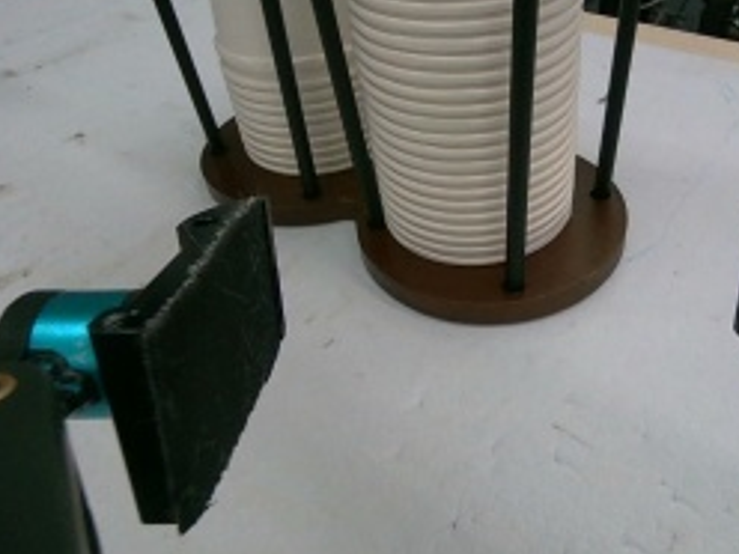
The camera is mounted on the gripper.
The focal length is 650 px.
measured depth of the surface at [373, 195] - 248 mm.
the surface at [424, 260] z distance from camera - 239 mm.
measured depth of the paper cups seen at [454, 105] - 192 mm.
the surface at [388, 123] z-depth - 210 mm.
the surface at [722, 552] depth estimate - 156 mm.
